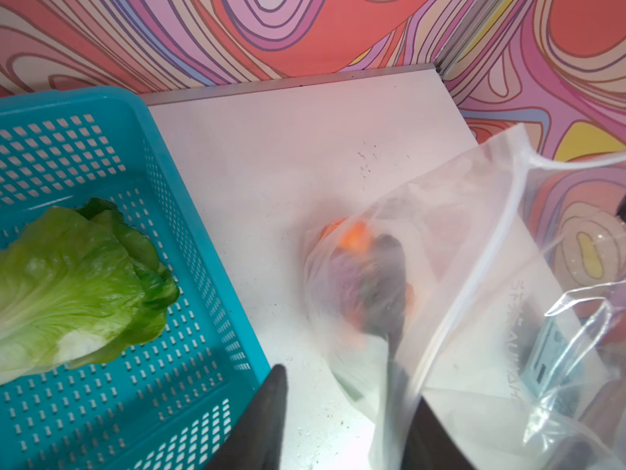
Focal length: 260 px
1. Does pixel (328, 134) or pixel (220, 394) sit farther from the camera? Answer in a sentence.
That's pixel (328, 134).
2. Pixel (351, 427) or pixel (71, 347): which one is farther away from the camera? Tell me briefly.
Looks like pixel (351, 427).
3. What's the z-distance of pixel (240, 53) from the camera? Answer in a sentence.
Its depth is about 43.2 cm.
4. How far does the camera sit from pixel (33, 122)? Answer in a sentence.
Its depth is about 27.4 cm.
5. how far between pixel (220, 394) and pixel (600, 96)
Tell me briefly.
Roughly 72.4 cm in a straight line.
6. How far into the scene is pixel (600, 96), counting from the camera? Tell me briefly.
About 40.2 cm from the camera.
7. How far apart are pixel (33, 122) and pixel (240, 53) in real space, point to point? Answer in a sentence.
That's roughly 27.9 cm.
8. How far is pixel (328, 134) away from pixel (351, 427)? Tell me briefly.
Roughly 42.2 cm in a straight line.
